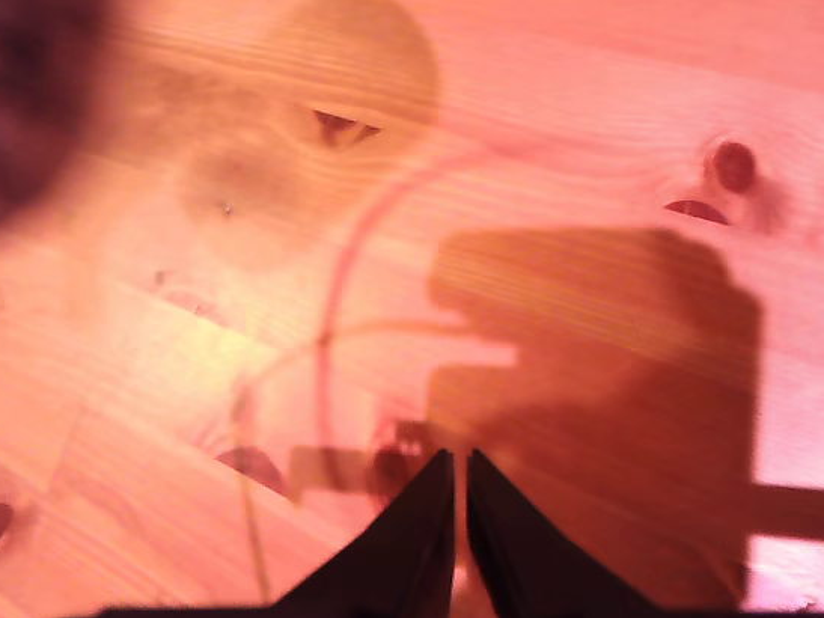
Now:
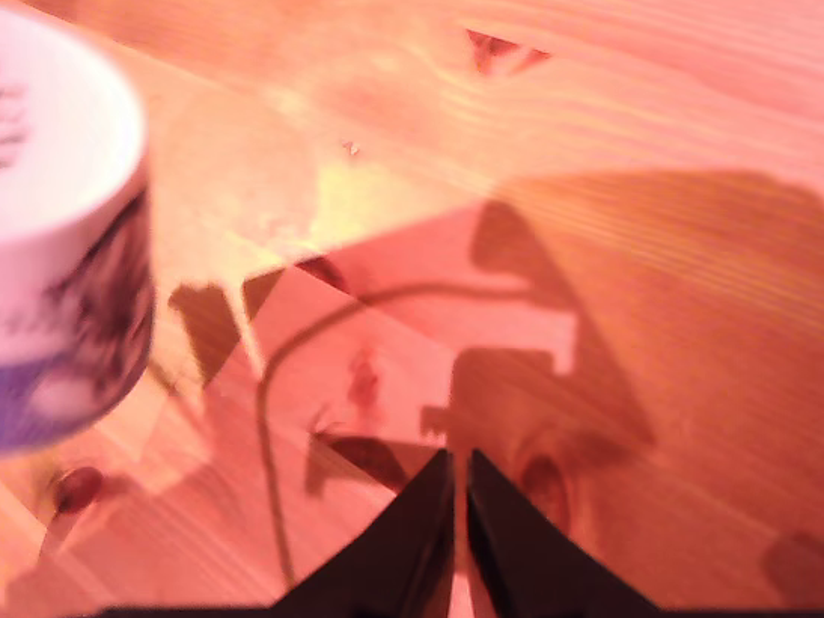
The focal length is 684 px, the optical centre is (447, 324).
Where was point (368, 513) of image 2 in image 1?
[251, 511]
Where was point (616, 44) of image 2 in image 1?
[426, 120]
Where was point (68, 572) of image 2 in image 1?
out of view
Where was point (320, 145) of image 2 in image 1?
[199, 206]
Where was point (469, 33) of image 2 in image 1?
[316, 113]
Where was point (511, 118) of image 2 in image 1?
[352, 179]
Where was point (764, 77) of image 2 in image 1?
[530, 143]
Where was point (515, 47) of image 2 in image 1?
[352, 123]
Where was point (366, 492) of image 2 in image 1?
[249, 493]
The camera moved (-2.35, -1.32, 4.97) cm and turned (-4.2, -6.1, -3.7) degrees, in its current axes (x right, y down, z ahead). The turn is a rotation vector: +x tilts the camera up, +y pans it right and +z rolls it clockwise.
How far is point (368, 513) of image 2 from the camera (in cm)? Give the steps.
In image 1: (251, 511)
Lens distortion: small
Corrected for the turn = (251, 511) rotated by (4.2, 6.1, 3.7) degrees = (321, 444)
Parallax in y = 444 − 513 = -69 px
Pixels from centre = 444 − 324 = 120 px
Depth = (focal length × move down − pixels from centre × move ahead) ÷ parallax = (684 × (-1.32) − 120 × 4.97) ÷ (-69) = (-902.88 − 596.4) ÷ (-69) = -1499.28 ÷ (-69) = 21.7 cm
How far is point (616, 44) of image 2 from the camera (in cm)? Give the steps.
In image 1: (426, 120)
Lens distortion: small
Corrected for the turn = (426, 120) rotated by (4.2, 6.1, 3.7) degrees = (515, 65)
Parallax in x = 515 − 616 = -101 px
Pixels from centre = 515 − 447 = 68 px
Depth = (focal length × move right − pixels from centre × move ahead) ÷ parallax = (684 × (-2.35) − 68 × 4.97) ÷ (-101) = (-1607.4 − 337.96) ÷ (-101) = -1945.36 ÷ (-101) = 19.3 cm
